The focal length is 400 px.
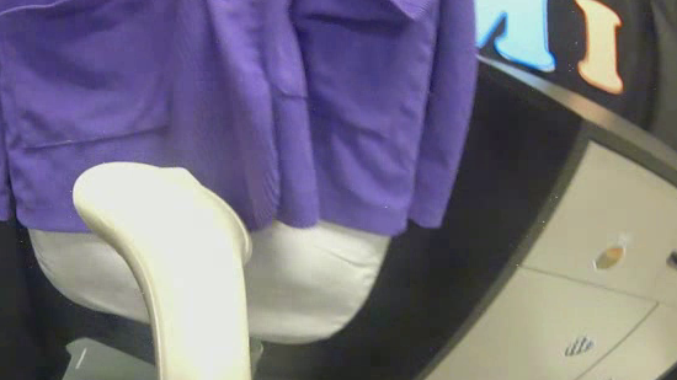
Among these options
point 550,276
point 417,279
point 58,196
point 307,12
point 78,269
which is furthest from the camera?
point 417,279

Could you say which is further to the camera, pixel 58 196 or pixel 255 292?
pixel 255 292

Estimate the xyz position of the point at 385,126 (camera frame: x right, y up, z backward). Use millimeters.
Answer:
(36, 53, -289)

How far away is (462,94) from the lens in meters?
0.304

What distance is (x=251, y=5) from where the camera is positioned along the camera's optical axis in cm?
22.3

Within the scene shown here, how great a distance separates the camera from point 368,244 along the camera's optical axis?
0.338 metres

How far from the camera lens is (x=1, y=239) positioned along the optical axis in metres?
0.659

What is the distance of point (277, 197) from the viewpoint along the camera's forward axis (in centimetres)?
26.2

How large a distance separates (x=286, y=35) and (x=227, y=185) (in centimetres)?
12.0

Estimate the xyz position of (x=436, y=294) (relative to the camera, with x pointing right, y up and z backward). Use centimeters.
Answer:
(12.4, -13.5, -46.8)

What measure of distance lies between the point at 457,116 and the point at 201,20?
201mm

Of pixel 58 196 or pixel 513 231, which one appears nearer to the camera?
pixel 58 196

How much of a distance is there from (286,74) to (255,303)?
0.228 meters

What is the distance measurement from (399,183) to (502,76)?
0.682ft

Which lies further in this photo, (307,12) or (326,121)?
(326,121)

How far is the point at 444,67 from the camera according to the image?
29.4 centimetres

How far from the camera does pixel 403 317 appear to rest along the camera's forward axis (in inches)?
21.24

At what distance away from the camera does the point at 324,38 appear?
249 mm

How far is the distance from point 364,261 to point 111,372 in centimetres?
114.2

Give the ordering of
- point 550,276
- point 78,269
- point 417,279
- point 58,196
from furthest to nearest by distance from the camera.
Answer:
point 417,279, point 550,276, point 78,269, point 58,196

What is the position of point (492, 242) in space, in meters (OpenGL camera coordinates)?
(0.157, -0.050, -0.381)

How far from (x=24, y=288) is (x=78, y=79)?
33.19 inches

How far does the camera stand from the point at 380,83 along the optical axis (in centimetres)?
27.2
